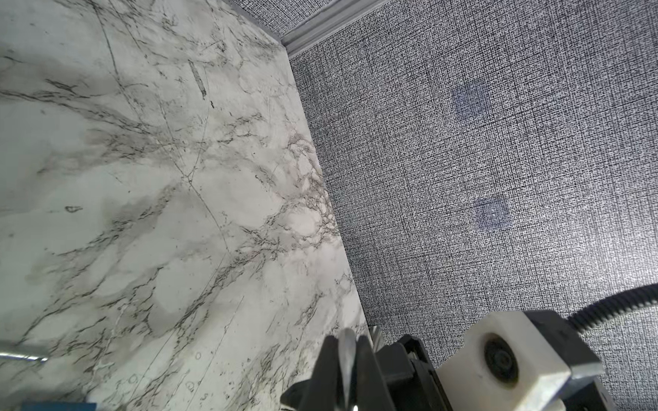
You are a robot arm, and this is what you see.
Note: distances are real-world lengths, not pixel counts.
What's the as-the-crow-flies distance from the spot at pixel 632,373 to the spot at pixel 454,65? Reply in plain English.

Measured point to point, the spot at pixel 632,373 and the spot at pixel 454,65 are 27.9 inches apart.

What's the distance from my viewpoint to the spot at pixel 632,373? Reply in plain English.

Looking through the camera, the spot at pixel 632,373 is about 19.3 inches away.

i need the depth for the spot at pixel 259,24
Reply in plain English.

The distance from the camera to the spot at pixel 259,24 is 20.6 inches.

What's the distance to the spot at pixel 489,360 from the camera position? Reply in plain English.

From the lens, the spot at pixel 489,360 is about 4.9 inches away.

